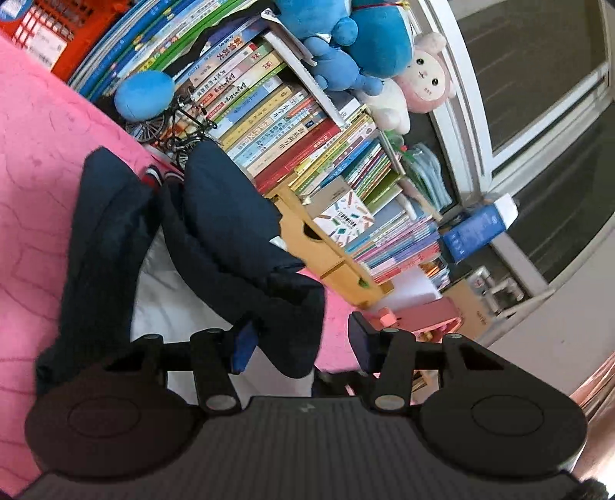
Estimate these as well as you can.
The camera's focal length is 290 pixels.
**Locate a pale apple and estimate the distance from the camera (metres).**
The camera can't see the pale apple from here.

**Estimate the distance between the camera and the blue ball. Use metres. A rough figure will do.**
Depth: 0.25 m.

